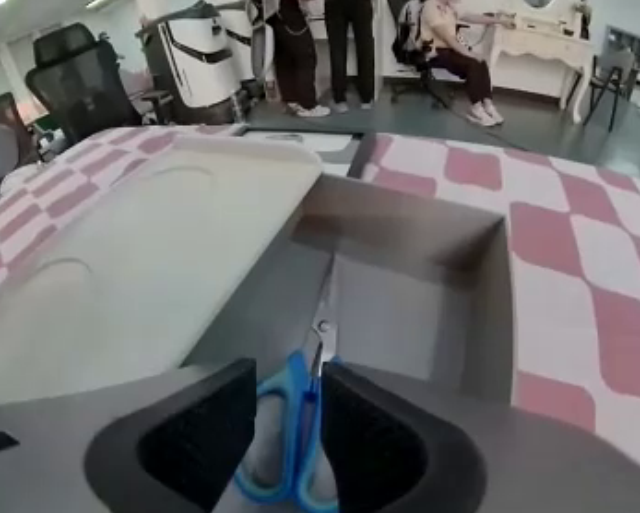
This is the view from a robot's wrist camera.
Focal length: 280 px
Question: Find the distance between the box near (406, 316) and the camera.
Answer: 0.190 m

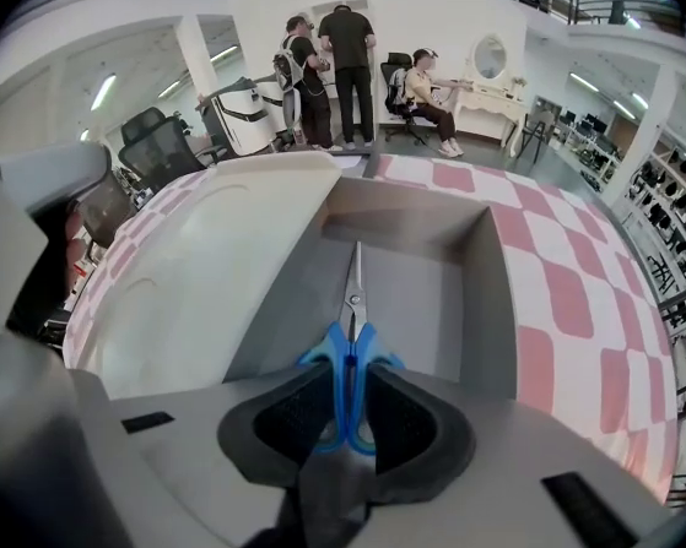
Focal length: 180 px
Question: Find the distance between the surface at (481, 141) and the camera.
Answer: 2.013 m

